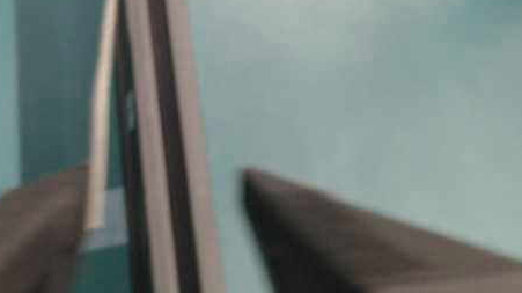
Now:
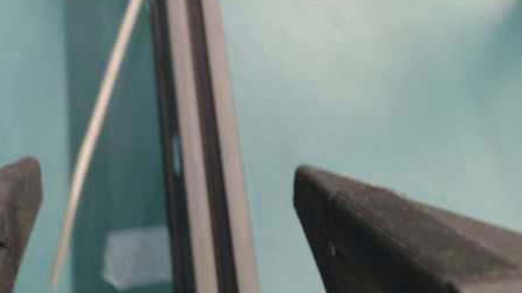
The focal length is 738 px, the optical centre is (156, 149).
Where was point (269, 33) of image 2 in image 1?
out of view
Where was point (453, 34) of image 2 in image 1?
out of view
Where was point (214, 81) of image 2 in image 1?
[171, 31]
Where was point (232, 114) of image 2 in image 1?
[190, 66]
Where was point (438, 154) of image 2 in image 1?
[413, 107]
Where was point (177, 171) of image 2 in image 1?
[131, 130]
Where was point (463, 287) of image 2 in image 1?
on the gripper
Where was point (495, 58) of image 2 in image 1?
[475, 5]
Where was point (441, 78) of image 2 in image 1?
[418, 26]
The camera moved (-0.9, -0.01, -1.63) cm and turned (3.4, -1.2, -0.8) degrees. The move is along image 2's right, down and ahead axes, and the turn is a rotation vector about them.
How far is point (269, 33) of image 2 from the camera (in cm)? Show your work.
Match in image 1: out of view, so can't triangulate
Depth ≈ 30.6 cm
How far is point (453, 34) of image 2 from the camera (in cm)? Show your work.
Match in image 1: out of view, so can't triangulate
Depth ≈ 33.8 cm
